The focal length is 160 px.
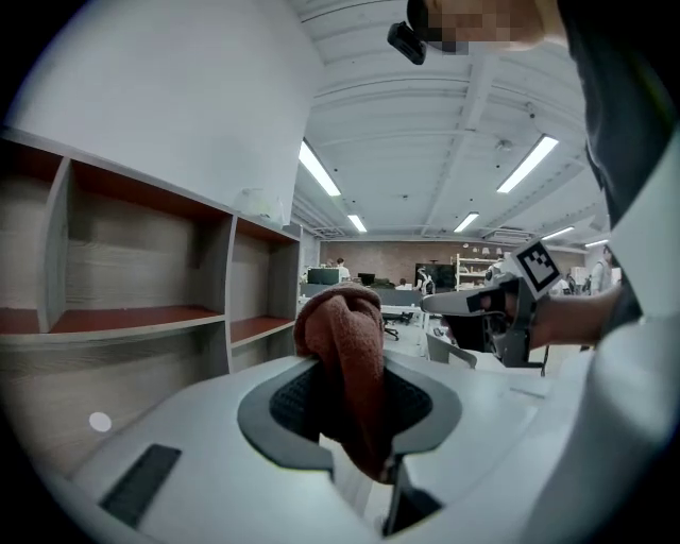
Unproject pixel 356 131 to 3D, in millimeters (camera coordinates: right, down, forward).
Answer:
(170, -1764, 1645)

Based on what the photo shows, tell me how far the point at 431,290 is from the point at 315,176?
3.184 meters

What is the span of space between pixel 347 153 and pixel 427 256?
131.46 inches

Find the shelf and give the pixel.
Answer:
(138,319)

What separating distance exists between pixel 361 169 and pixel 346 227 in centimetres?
232.4

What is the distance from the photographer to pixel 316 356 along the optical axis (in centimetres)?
8.9

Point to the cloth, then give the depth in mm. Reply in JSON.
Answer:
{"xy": [347, 332], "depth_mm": 82}

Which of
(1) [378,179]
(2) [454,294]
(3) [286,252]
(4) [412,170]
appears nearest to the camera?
(2) [454,294]

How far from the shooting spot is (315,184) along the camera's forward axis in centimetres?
282.7

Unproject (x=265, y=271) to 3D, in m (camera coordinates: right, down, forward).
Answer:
(-0.285, 0.003, 0.553)

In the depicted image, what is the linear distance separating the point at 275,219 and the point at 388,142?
223.4cm

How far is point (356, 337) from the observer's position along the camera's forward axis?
80 millimetres

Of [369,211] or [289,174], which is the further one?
[369,211]

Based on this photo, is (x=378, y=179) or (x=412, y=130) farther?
(x=378, y=179)

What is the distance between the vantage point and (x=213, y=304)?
0.295 metres

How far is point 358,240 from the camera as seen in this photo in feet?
15.379

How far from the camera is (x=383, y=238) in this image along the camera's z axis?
443.1 cm

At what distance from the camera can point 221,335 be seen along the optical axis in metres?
0.280

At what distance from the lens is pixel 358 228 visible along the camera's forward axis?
14.300 feet
